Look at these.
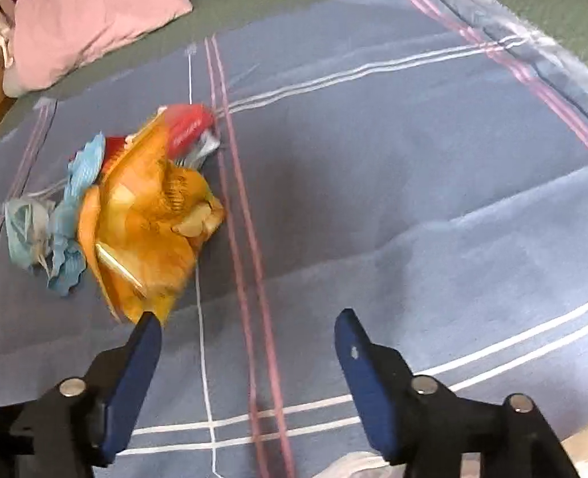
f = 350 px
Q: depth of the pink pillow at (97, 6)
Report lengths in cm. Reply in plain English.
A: Close to 63.4 centimetres.
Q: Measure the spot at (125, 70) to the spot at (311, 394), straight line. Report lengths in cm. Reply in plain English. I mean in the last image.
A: About 63.5 centimetres apart.
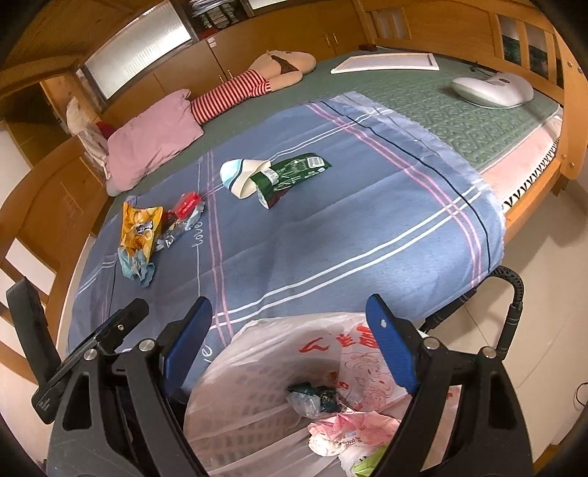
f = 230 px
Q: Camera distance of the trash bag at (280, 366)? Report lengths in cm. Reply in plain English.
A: 22.9 centimetres from the camera.
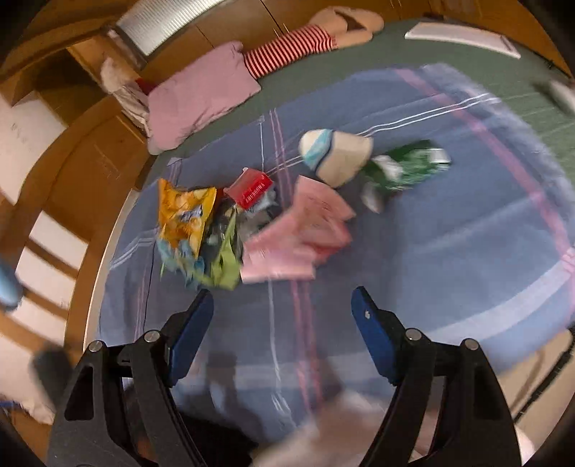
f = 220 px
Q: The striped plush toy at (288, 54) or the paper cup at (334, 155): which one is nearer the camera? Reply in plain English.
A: The paper cup is nearer the lens.
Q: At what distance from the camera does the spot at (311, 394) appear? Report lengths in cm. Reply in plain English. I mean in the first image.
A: About 18.2 centimetres.
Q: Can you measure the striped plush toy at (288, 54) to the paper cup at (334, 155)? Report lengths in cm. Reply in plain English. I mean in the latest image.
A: Just about 80.9 centimetres.
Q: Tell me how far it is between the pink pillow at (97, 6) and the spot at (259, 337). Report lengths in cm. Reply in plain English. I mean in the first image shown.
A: 89.8 centimetres or so.
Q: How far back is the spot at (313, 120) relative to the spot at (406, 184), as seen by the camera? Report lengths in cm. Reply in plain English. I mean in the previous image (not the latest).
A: About 23.3 centimetres further away.
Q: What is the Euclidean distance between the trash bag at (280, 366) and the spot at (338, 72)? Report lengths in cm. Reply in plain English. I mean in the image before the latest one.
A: I'd say 110.4 centimetres.
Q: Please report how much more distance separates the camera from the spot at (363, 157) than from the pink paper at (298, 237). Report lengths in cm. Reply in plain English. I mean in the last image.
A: About 5.1 centimetres.
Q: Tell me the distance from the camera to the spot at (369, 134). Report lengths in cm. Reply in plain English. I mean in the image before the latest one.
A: 40.4 centimetres from the camera.
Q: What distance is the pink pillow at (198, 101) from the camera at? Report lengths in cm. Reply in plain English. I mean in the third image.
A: About 71.3 centimetres from the camera.
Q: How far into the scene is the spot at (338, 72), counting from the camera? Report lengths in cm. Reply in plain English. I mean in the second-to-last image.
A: I'd estimate 81.7 centimetres.
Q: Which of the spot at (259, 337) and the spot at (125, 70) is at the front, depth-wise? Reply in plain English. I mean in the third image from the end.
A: The spot at (259, 337) is in front.
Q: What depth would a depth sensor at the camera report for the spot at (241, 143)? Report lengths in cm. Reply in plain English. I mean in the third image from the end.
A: The depth is 32.3 centimetres.
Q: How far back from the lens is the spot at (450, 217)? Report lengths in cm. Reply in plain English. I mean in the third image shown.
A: Its depth is about 19.0 centimetres.
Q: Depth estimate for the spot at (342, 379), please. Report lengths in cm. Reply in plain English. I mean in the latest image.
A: Estimated at 16.6 centimetres.
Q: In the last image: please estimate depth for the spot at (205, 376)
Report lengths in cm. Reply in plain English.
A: About 22.7 centimetres.
